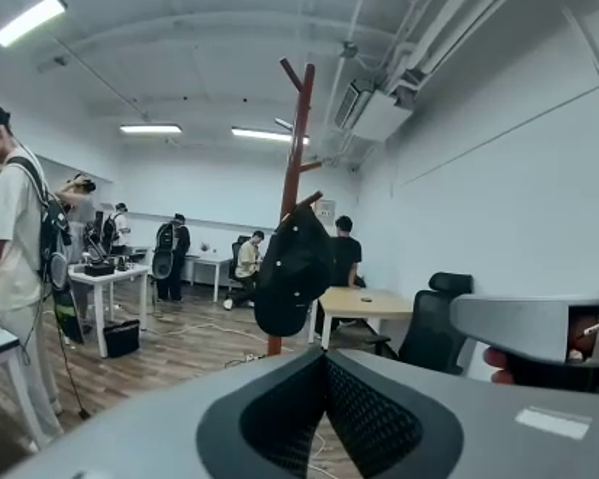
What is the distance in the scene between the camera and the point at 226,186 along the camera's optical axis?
4.554m

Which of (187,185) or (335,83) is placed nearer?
(335,83)

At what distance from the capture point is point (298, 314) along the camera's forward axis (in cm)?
45.9

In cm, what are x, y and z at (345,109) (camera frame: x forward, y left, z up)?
(251.4, -55.9, 166.1)

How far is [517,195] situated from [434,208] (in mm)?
943

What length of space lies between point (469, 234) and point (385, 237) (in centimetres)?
162.7

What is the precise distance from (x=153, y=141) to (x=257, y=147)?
244.1 centimetres

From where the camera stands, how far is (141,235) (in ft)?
14.347

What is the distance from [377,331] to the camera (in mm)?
2735

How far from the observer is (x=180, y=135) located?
13.893 feet

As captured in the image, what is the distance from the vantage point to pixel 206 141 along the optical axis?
4332mm

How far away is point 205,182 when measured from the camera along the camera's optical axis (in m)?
4.505

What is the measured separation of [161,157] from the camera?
172.36 inches

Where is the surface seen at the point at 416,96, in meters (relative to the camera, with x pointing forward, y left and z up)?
(2.193, -1.401, 1.787)

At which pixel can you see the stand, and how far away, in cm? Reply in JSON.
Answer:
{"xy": [298, 151], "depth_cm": 50.7}

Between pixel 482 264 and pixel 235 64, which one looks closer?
pixel 482 264

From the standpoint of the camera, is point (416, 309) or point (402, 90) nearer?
point (416, 309)

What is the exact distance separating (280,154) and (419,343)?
4.405 meters
